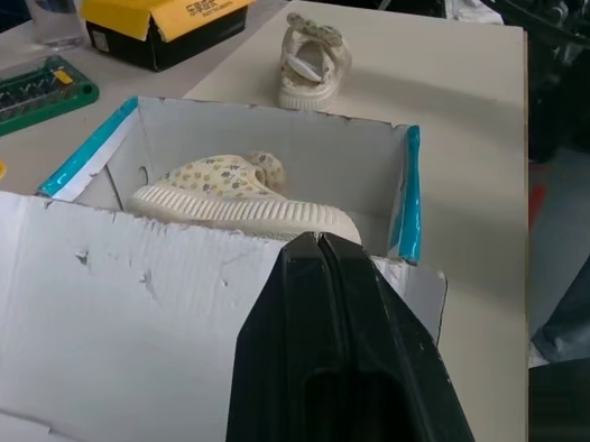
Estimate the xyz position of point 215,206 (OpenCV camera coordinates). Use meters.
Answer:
(-0.048, -0.008, 0.267)

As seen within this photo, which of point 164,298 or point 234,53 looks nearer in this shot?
point 164,298

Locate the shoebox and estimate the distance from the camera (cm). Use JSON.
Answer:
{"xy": [338, 163], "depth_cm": 33.0}

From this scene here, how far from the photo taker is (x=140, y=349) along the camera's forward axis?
0.218m

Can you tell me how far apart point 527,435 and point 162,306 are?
21.1 cm

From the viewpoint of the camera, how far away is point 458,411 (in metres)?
0.061

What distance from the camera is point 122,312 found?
0.221 m

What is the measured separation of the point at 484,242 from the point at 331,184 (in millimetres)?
126

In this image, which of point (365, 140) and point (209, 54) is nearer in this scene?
point (365, 140)

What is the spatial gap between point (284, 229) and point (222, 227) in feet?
0.126

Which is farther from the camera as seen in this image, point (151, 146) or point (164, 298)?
point (151, 146)

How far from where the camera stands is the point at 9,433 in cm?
22.0

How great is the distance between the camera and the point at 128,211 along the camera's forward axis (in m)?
0.292

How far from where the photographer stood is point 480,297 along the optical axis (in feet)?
1.007

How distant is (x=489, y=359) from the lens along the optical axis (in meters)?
0.274

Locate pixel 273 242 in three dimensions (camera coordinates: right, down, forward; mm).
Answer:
(-11, 11, 220)

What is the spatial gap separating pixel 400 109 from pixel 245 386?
46.6 cm

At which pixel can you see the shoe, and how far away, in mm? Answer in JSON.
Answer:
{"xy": [236, 193], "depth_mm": 278}

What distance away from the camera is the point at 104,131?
304mm
